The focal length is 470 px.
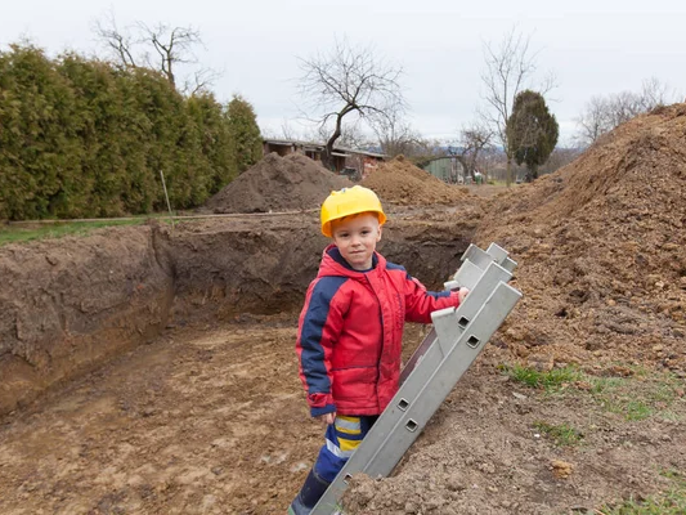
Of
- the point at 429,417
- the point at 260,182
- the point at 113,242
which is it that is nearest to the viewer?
the point at 429,417

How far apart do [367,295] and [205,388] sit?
4249 millimetres

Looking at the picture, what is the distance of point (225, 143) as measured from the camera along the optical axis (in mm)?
14606

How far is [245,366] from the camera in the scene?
6.49 metres

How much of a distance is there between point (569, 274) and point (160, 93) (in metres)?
10.8

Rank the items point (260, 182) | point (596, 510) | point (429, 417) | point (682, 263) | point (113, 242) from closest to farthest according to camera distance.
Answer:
point (596, 510)
point (429, 417)
point (682, 263)
point (113, 242)
point (260, 182)

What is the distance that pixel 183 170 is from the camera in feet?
40.8

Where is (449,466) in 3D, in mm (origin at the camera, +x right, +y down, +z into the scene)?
(387, 757, 1694)

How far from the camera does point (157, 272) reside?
8.18 meters

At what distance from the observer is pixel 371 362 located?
2360mm

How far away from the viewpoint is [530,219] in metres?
5.82

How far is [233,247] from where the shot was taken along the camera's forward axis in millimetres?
8779

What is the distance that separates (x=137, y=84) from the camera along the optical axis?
10936 millimetres

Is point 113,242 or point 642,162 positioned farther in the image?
point 113,242

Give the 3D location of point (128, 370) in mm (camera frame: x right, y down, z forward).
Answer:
(-2963, 1554, 6601)

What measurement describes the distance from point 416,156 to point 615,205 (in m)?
35.9

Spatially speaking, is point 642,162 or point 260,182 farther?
point 260,182

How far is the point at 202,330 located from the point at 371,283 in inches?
258

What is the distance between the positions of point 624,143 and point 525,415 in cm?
449

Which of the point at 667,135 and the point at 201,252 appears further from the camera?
the point at 201,252

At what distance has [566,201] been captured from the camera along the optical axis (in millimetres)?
5481

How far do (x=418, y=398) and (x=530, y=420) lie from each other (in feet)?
1.70

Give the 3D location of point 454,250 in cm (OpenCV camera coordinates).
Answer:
(208, -13, 870)
